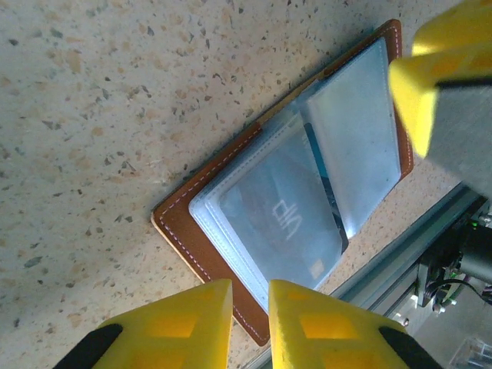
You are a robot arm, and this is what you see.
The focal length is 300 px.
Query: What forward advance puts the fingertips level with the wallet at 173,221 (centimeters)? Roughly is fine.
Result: 2
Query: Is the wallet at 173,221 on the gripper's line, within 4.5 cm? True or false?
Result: true
